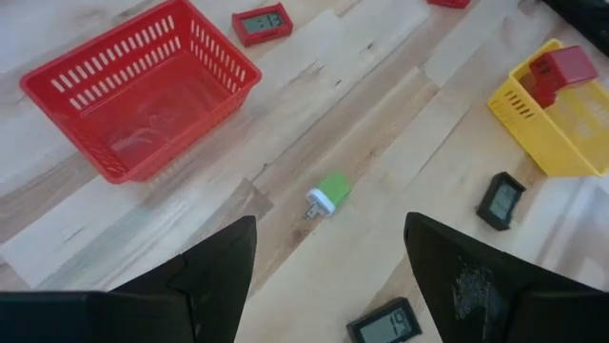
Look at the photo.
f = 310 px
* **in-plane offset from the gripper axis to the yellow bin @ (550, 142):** 275 mm to the right, then 31 mm down
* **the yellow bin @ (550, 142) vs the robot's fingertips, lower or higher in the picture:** higher
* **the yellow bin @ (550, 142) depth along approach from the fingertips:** 254 mm
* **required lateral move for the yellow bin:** right
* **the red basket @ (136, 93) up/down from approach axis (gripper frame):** 27 mm up
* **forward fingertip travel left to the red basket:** 215 mm
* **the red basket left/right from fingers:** 180 mm to the left
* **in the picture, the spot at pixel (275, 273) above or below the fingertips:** below
